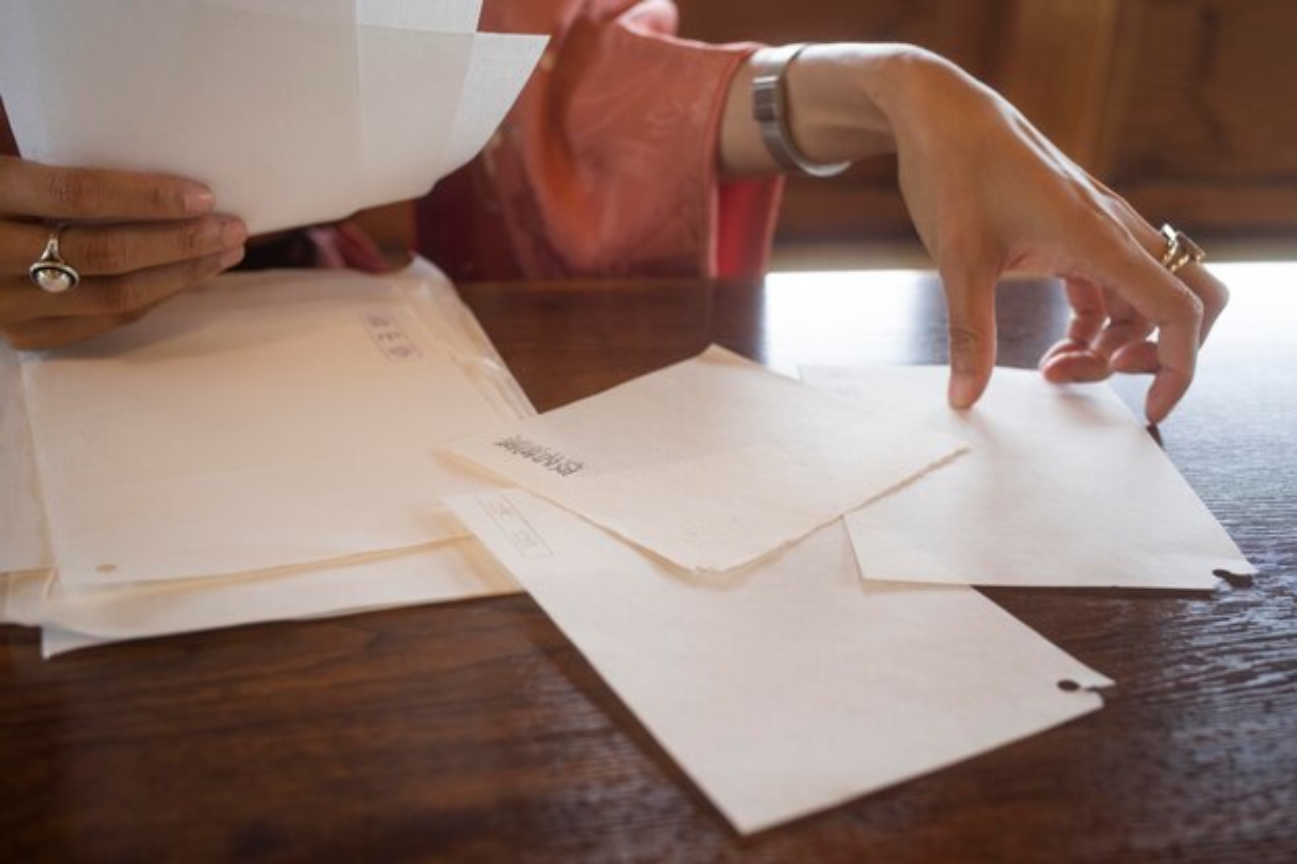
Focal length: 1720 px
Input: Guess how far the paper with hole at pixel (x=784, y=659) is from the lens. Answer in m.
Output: approximately 0.528 m
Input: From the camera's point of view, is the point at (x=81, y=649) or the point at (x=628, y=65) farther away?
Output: the point at (x=628, y=65)
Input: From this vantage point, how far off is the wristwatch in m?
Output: approximately 0.816 m
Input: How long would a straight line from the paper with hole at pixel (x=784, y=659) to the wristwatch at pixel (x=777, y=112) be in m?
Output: approximately 0.364 m
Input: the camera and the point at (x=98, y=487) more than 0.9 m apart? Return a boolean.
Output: false
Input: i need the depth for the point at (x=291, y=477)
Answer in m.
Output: approximately 0.608 m
